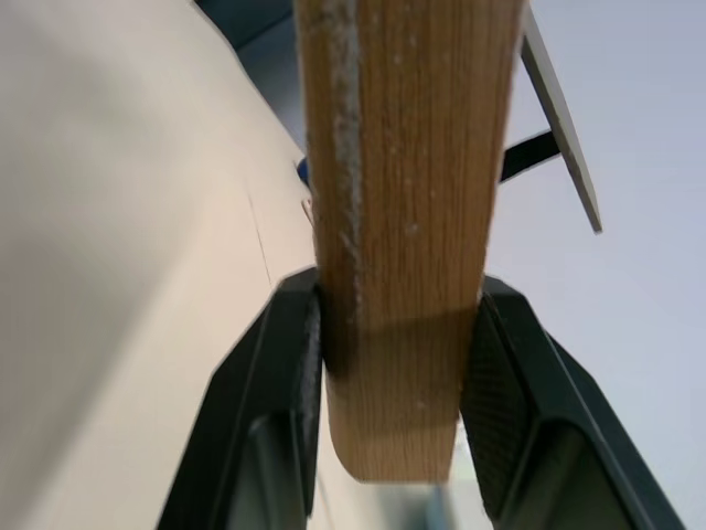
Depth to the spot at pixel (399,424), please. Give it in centimetres. A rough figure will do.
Answer:
9 cm
Where along the depth axis is the spot at pixel (507,394), counting from the camera in centimetres? A rough figure will do.
Answer:
6 cm
Find the depth of the spot at pixel (308,320). Give it in centimetres. A rough figure will do.
Answer:
7 cm
How much distance separates the camera from the spot at pixel (19,457) in centimetres? A rough figure will do.
Answer:
12 cm
